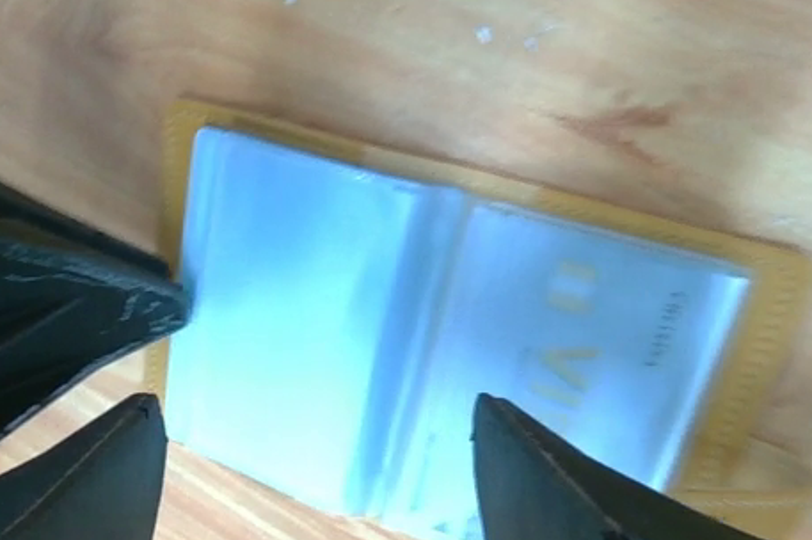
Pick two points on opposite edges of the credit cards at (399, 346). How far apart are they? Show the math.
Physical size ≈ 14.2 cm
Endpoints: (193, 294), (749, 436)
Apparent size = √((749 - 193)² + (436 - 294)²) = 574 px
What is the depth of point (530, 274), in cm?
17.4
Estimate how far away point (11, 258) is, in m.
0.160
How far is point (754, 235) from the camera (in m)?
0.159
